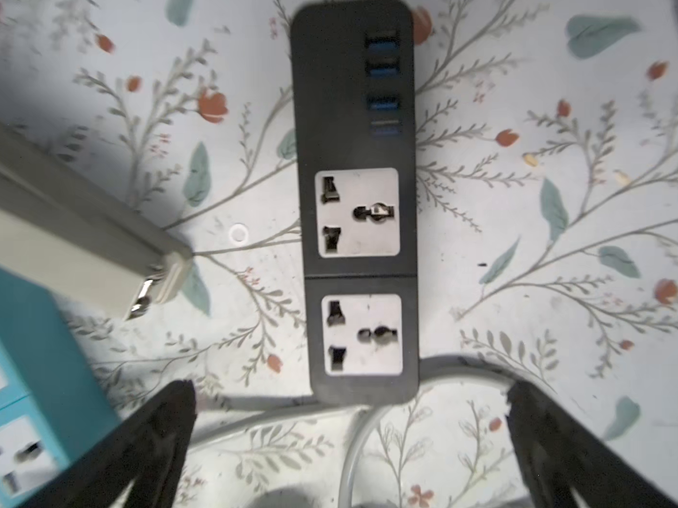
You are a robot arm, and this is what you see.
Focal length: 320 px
Turn this picture upside down. Is the beige stapler near (46,212) then on the left or right of the black power strip near (357,202)? Answer: Right.
To make the beige stapler near (46,212)'s bounding box enclose the black power strip near (357,202) as well, do you extend it on the right or left side? Answer: Right.
